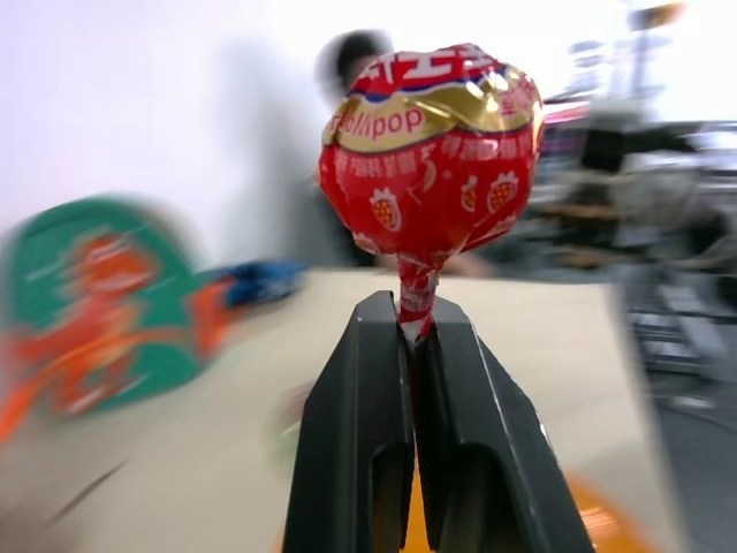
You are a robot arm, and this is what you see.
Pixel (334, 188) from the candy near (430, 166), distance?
1.8 cm
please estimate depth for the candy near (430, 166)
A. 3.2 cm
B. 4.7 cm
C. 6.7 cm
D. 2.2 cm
C. 6.7 cm
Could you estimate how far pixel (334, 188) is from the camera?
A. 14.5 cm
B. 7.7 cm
B. 7.7 cm
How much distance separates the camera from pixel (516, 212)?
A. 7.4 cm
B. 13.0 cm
A. 7.4 cm
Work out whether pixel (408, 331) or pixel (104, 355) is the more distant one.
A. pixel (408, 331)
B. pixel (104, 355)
B. pixel (104, 355)
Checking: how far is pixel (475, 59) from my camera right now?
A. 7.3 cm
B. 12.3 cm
A. 7.3 cm
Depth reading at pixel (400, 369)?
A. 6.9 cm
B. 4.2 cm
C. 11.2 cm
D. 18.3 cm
A. 6.9 cm
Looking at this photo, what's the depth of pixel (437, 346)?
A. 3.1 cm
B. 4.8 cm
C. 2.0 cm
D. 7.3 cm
D. 7.3 cm
